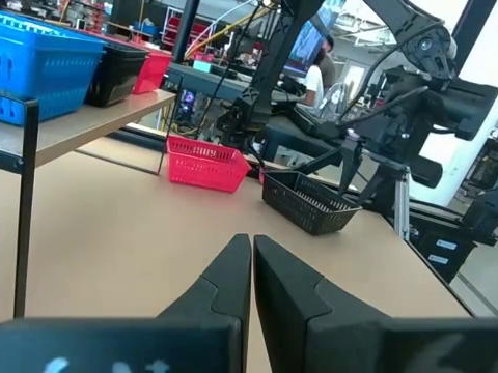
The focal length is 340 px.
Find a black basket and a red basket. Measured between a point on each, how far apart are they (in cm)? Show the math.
Black basket: pixel (305, 201), depth ≈ 55.9 cm
Red basket: pixel (209, 165), depth ≈ 60.8 cm
Gap across the image ≈ 17.4 cm
Depth gap = 60.8 − 55.9 = 4.9 cm
Distance = √(gap across the image² + depth gap²) = √(17.4² + 4.9²) = 18.1 cm
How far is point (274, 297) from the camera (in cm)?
7.7
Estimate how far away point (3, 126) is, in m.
0.225
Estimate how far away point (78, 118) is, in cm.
30.2
